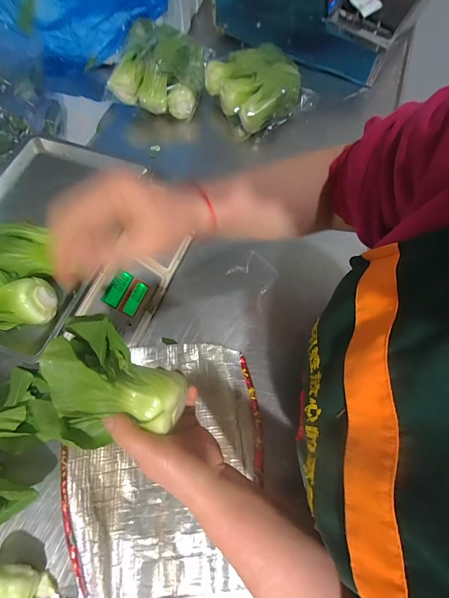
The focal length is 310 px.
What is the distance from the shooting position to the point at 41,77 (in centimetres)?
61.6

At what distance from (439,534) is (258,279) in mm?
402

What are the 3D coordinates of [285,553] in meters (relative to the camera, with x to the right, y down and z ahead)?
(0.050, 0.211, 0.258)

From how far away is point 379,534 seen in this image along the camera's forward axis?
18.6cm

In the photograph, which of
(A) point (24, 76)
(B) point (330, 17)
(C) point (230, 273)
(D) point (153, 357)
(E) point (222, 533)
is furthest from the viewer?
(B) point (330, 17)

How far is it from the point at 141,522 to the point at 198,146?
0.690 meters

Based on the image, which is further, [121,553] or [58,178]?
[58,178]

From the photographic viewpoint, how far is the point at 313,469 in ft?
0.830

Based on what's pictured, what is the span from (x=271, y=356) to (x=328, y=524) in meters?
0.264

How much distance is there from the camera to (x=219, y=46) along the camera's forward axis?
0.824m

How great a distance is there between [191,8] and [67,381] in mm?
960

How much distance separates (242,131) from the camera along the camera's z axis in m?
0.642

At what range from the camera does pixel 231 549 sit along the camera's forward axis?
10.09 inches

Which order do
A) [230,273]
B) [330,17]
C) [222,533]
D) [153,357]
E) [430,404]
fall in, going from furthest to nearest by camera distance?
[330,17] > [230,273] > [153,357] > [222,533] > [430,404]

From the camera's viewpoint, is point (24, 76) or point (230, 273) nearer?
point (230, 273)

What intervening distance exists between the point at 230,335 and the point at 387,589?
0.349m

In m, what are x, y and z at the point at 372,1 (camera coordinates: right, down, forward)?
(0.307, -0.619, 0.639)

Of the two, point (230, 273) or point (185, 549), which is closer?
point (185, 549)

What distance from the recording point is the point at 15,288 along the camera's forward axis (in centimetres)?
36.9

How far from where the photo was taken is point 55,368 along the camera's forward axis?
263 mm

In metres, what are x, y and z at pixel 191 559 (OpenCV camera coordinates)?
(-0.041, 0.321, 0.382)

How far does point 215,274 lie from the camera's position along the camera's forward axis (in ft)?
1.769

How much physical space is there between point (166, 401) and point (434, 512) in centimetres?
19.9
